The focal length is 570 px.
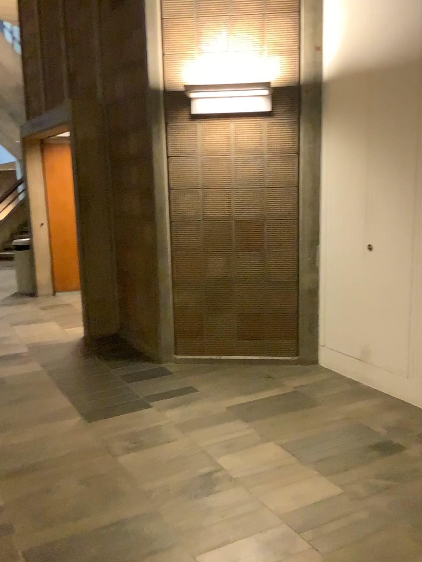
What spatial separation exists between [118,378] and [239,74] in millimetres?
2508

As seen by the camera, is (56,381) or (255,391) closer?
(255,391)

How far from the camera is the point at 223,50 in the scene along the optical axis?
4.32 metres

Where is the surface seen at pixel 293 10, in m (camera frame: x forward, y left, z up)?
(4.23, -0.61, 2.01)

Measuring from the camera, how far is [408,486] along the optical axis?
2.77m

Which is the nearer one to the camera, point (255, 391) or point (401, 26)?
point (401, 26)

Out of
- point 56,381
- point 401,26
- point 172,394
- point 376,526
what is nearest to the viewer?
point 376,526

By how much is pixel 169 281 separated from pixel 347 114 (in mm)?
1870

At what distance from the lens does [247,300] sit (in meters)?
4.65

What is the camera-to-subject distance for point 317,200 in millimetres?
4413

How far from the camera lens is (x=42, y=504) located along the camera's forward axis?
2717 millimetres

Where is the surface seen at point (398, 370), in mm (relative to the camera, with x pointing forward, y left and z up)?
(3854, -1273, -609)

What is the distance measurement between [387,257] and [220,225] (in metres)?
1.37

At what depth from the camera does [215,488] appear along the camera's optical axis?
2.81 meters

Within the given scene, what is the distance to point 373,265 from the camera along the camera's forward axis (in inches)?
155

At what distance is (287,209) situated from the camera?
4496 millimetres

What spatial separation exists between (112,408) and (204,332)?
1156 mm

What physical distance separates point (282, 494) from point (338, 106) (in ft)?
8.98

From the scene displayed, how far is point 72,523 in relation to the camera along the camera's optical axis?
2.56 metres

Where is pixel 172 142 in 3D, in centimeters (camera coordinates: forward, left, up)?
(449, 30, 109)

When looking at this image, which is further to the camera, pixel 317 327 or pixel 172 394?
pixel 317 327

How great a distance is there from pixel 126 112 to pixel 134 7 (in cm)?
79

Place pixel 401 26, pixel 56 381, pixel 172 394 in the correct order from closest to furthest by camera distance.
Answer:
pixel 401 26
pixel 172 394
pixel 56 381
